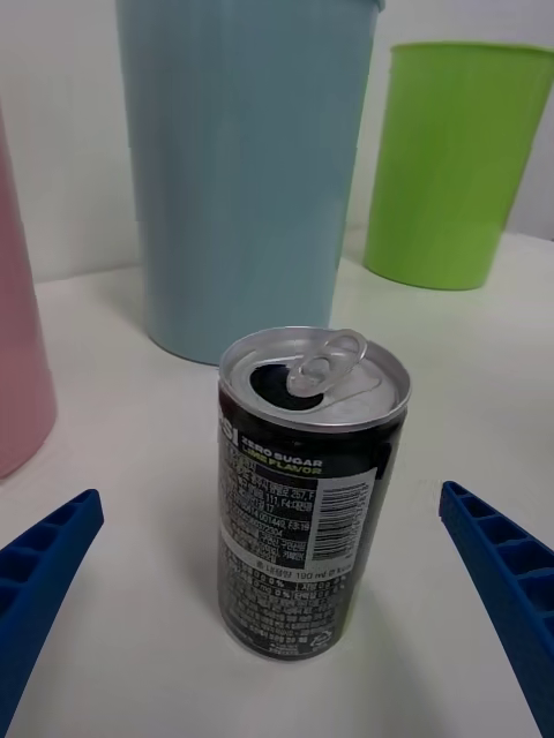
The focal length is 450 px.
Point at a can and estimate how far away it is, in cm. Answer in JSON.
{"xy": [308, 446], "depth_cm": 10.6}
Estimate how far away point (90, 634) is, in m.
0.160
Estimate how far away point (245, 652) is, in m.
0.157
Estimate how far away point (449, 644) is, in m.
0.163
